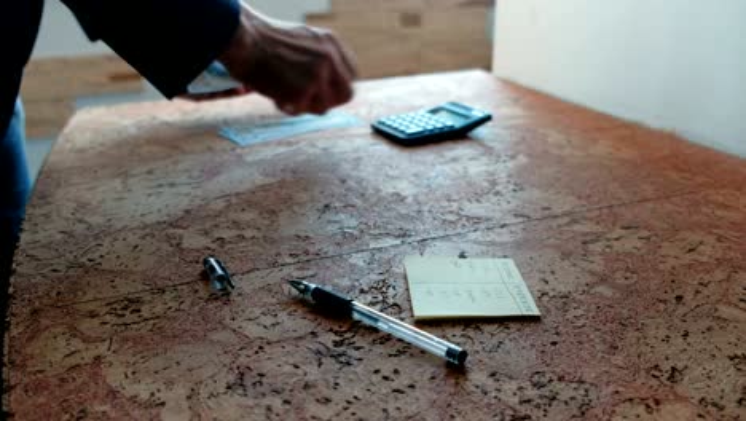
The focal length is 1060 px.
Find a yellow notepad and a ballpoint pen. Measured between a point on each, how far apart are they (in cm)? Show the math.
Yellow notepad: at (467, 287), depth ≈ 74.1 cm
Ballpoint pen: at (380, 321), depth ≈ 70.4 cm
Difference across the image ≈ 6.4 cm
Depth difference = 74.1 - 70.4 = 3.7 cm
Straight-line distance = √(difference across the image² + depth difference²) = √(6.4² + 3.7²) = 7.4 cm
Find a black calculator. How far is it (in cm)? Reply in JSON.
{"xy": [431, 123], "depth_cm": 105.6}
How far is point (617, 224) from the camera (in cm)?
82.7
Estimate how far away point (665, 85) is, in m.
1.023
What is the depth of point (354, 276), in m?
0.763
